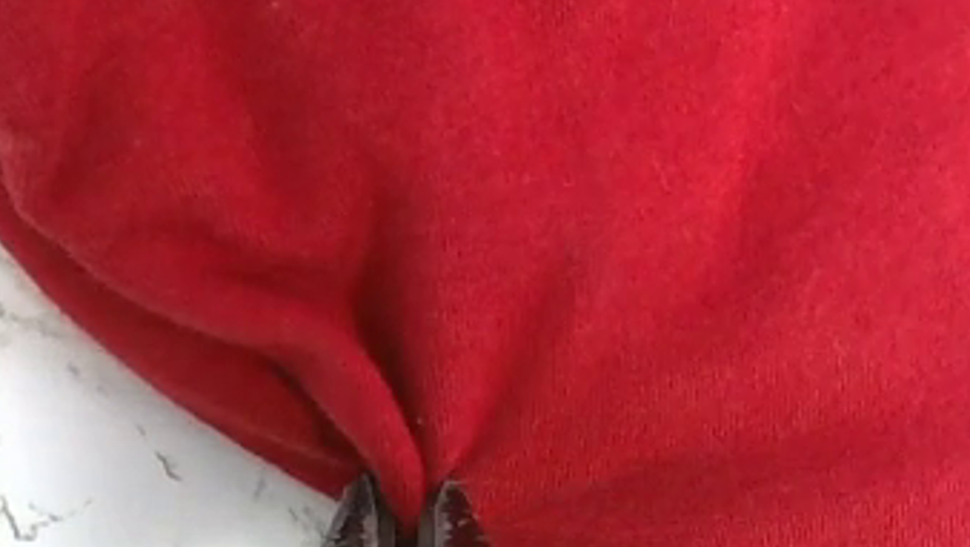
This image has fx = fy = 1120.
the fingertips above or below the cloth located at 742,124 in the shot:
Below
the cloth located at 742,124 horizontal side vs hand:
Right
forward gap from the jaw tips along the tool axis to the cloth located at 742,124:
44 mm
